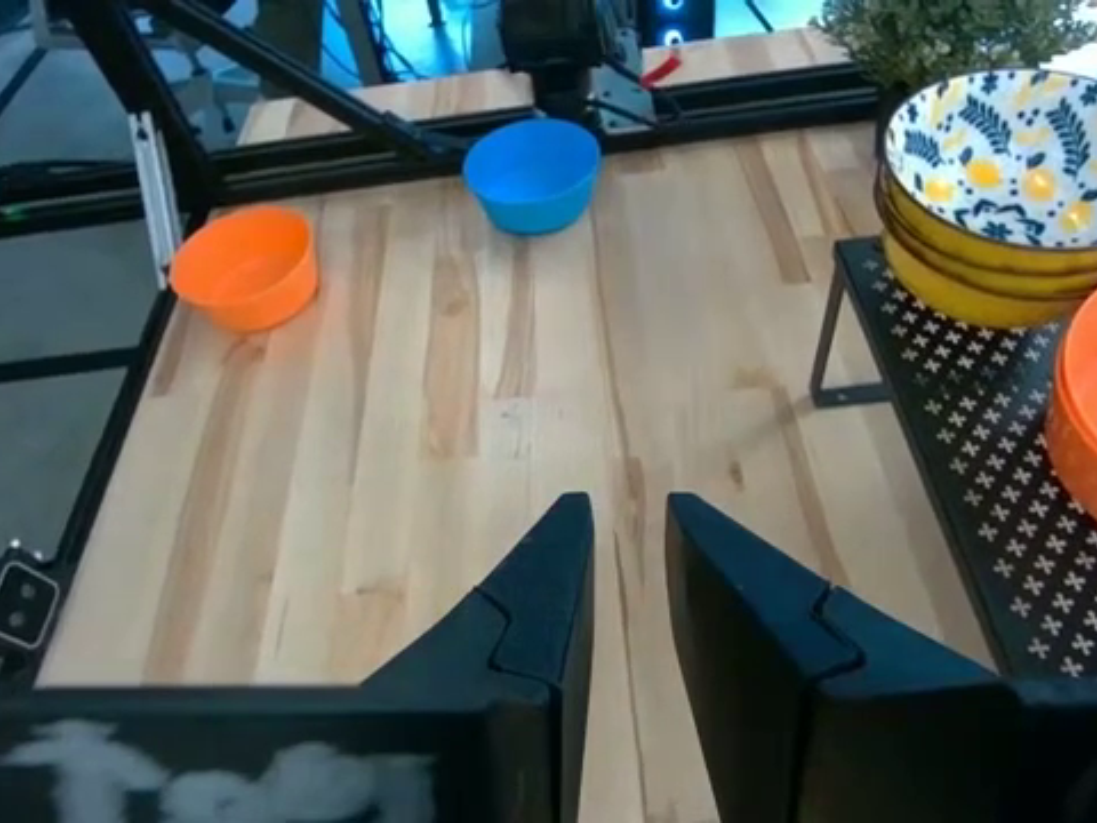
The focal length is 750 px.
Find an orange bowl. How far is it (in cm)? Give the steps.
Position in the image: (245, 270)
Endpoints: (179, 294), (311, 250)
Size in pixels = √((311 − 179)² + (294 − 250)²) = 139 px
True size ≈ 11.0 cm
Distance = focal length × true size / size in pixels = 750 × 11.0 / 139 = 59.4 cm
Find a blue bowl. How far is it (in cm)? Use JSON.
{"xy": [529, 170], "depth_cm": 67.2}
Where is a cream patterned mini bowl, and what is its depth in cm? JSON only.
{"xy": [1043, 168], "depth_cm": 35.4}
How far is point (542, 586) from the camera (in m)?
0.075
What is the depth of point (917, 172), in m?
0.355
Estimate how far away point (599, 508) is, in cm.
48.1
